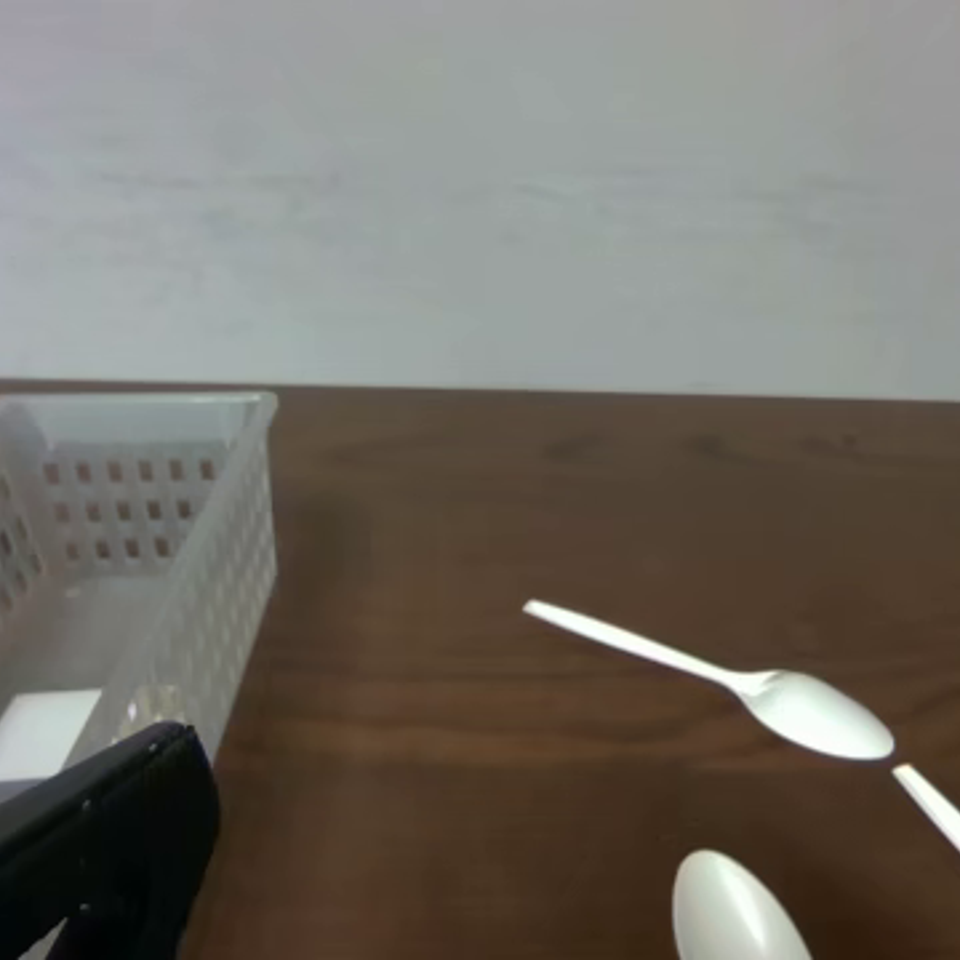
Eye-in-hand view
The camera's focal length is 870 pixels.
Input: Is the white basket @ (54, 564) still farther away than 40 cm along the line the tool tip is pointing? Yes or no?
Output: no
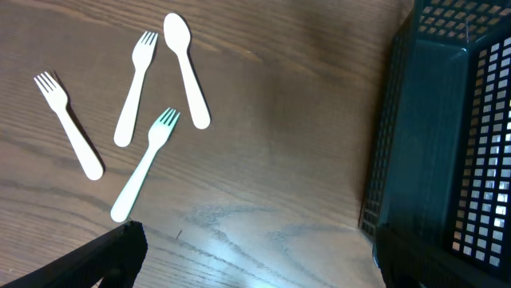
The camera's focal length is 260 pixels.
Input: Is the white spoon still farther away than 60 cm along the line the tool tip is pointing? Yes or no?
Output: no
